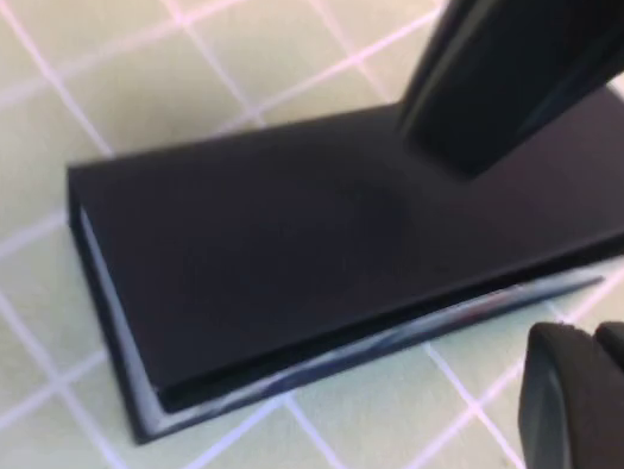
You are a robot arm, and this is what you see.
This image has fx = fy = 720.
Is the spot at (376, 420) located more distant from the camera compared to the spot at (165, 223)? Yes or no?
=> yes
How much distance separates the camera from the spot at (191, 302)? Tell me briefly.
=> Somewhere near 17.5 centimeters.
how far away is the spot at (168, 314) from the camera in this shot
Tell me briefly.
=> It's roughly 17.2 centimeters from the lens.
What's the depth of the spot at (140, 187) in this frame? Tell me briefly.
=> Looks like 18.5 centimeters.
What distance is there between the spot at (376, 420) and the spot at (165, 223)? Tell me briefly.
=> My estimate is 9.1 centimeters.
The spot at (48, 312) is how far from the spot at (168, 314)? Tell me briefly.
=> Approximately 5.5 centimeters.
